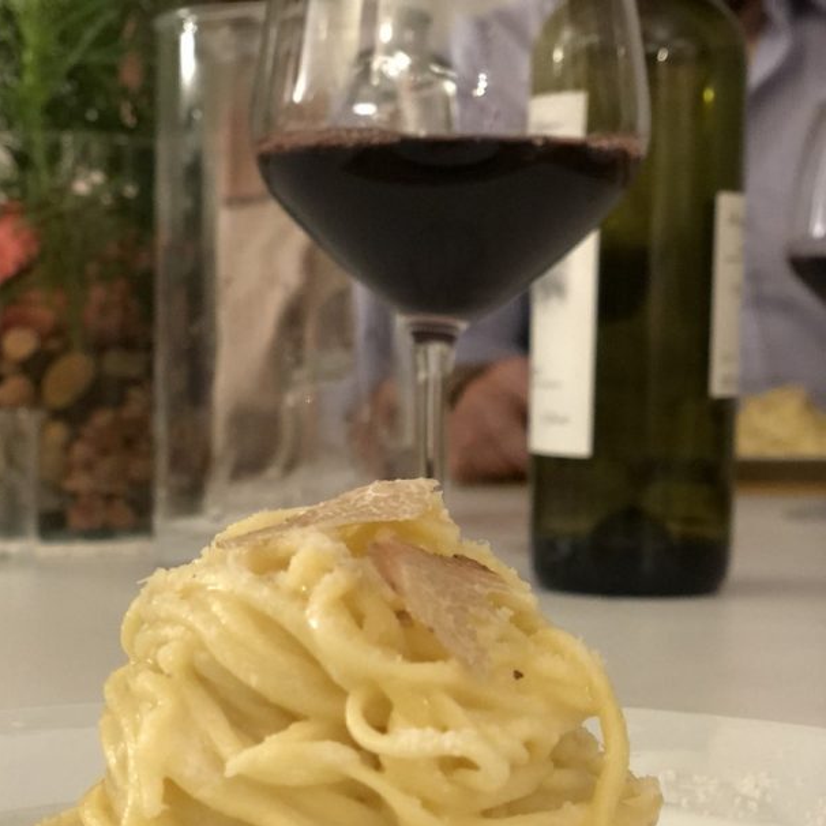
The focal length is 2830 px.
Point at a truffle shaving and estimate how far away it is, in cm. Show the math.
Position in the image: (348, 511)
Endpoints: (217, 541), (434, 488)
Size in the image = sqrt((434 - 217)^2 + (541 - 488)^2) = 223 px
Real size: about 4.0 cm
Depth = focal length * real size / size in the image = 2830 * 4.0 / 223 = 50.8 cm
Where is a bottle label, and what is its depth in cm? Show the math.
Position in the image: (562, 315)
Endpoints: (562, 93), (562, 455)
Size in the image = 455 - 93 = 362 px
Real size: about 10.0 cm
Depth = focal length * real size / size in the image = 2830 * 10.0 / 362 = 78.2 cm
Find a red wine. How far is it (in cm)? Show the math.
Position in the image: (445, 207)
Endpoints: (271, 192), (607, 210)
Size in the image = sqrt((607 - 271)^2 + (210 - 192)^2) = 336 px
Real size: about 8.3 cm
Depth = focal length * real size / size in the image = 2830 * 8.3 / 336 = 69.9 cm
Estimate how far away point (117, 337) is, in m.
0.84
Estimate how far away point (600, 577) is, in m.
0.81
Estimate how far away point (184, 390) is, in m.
0.84
